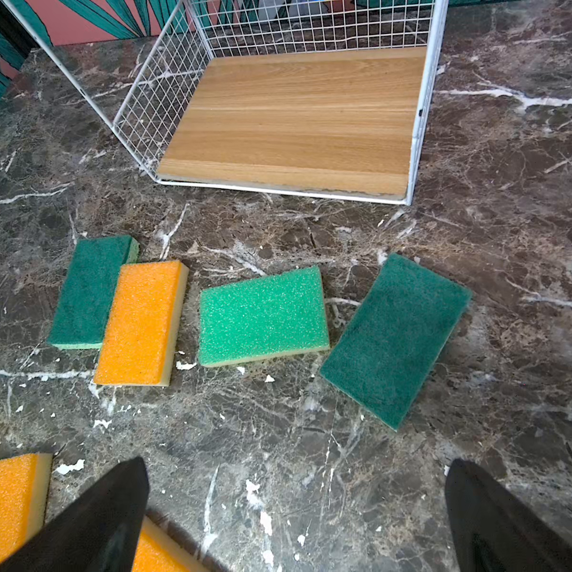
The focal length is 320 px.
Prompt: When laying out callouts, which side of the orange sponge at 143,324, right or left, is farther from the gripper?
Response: left

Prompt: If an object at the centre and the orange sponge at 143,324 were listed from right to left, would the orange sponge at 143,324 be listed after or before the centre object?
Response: after

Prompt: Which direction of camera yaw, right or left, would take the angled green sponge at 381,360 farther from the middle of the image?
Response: left

